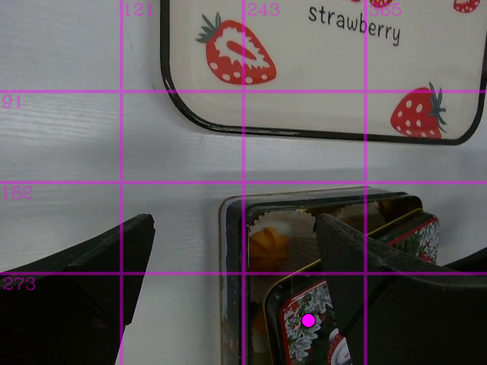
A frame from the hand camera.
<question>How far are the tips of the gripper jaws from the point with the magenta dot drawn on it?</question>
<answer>approx. 9.5cm</answer>
